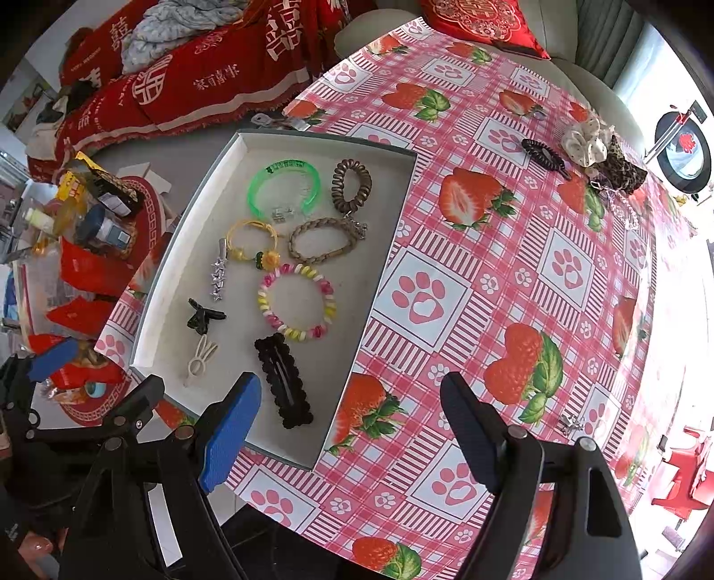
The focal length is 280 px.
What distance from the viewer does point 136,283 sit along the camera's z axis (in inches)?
9.44

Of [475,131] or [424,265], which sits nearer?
[424,265]

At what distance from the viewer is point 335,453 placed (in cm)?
21.4

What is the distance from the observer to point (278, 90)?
0.77 metres

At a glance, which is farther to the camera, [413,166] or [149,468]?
[413,166]

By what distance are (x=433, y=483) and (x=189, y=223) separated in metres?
0.35

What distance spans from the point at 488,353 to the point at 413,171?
0.575 feet

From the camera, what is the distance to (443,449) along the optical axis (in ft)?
0.68

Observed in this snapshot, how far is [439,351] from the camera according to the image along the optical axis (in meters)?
0.22

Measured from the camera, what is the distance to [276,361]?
22.2 centimetres

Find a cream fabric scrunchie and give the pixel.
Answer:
(585,143)

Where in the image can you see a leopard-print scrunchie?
(623, 170)

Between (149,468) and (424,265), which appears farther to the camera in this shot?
(424,265)

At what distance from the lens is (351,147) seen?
245 millimetres

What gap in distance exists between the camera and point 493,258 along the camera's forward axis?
0.767 ft

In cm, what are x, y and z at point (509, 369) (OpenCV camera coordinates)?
(14.4, 5.8, 21.3)

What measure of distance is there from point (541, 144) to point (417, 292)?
27.7 centimetres

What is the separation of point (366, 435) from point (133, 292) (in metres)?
0.29

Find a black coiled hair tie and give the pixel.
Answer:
(542, 152)

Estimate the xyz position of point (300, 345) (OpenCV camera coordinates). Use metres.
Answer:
(-0.042, 0.034, 0.229)
